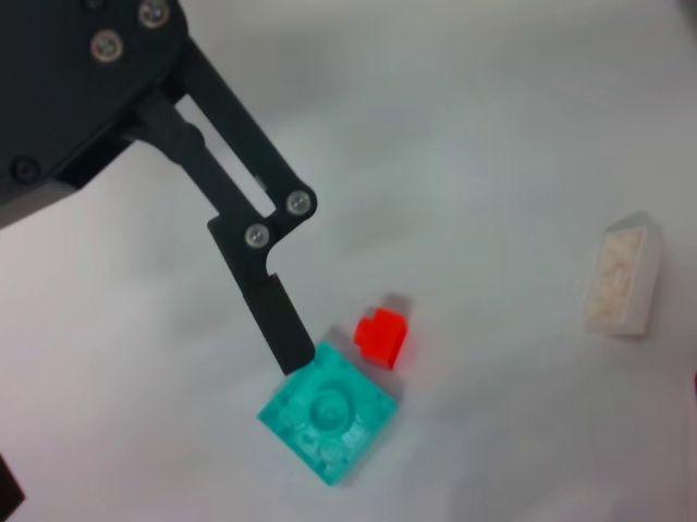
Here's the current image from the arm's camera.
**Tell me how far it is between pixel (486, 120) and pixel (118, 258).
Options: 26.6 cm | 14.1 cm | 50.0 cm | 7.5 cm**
14.1 cm

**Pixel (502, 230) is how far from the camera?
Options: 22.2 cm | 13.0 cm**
22.2 cm

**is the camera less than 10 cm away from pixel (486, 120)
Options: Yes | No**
No

